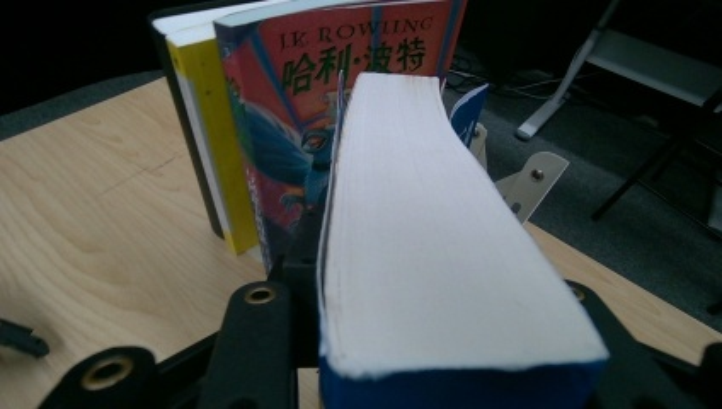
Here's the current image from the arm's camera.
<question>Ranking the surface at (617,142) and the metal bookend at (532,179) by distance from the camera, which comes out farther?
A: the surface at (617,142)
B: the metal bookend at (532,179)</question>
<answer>A</answer>
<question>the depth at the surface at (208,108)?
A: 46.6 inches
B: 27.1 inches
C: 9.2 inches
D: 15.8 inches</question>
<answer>C</answer>
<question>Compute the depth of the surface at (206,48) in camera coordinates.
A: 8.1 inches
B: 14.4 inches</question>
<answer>A</answer>
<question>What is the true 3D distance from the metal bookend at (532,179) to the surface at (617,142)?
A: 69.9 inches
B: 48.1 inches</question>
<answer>A</answer>
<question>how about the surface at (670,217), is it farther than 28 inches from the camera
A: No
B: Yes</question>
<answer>B</answer>
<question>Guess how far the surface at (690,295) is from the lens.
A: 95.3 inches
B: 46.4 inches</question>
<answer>B</answer>
